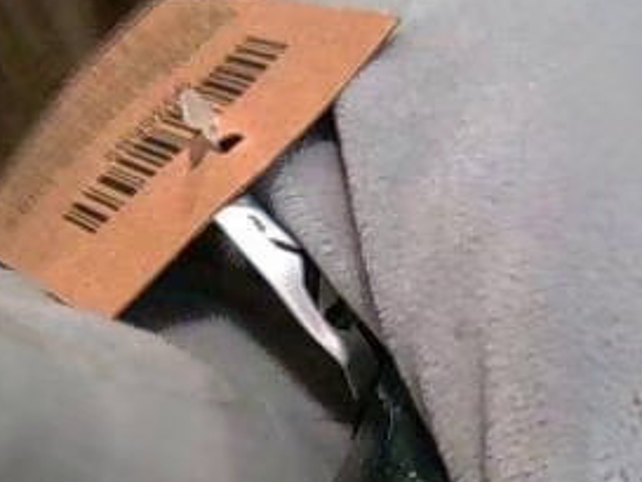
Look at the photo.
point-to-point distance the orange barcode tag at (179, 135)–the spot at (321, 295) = 1.6 in
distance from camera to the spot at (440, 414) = 2.8 in
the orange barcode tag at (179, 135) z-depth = 5.1 in
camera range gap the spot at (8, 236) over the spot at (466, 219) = 2.5 in
